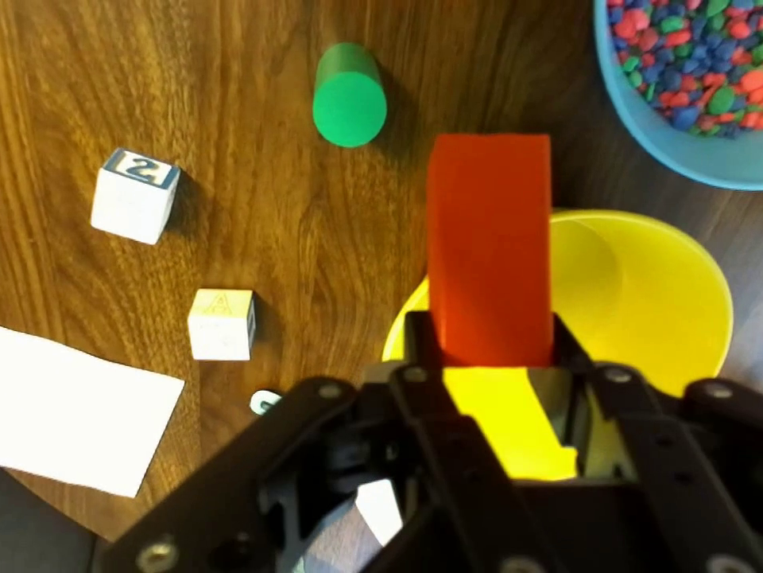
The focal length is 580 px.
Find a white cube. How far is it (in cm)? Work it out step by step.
Pixel: (135, 188)
Edges: (121, 236), (145, 156)
Span in the image = √((145 − 121)² + (236 − 156)²) = 84 px
True span ≈ 4.0 cm
Depth = focal length × true span / span in the image = 580 × 4.0 / 84 = 27.6 cm
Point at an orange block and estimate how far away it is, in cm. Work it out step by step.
Pixel: (488, 172)
Edges: (488, 135), (491, 366)
Span in the image = √((491 − 488)² + (366 − 135)²) = 231 px
True span ≈ 6.0 cm
Depth = focal length × true span / span in the image = 580 × 6.0 / 231 = 15.1 cm
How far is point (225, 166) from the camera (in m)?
0.295
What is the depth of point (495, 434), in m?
0.350
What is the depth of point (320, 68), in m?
0.252
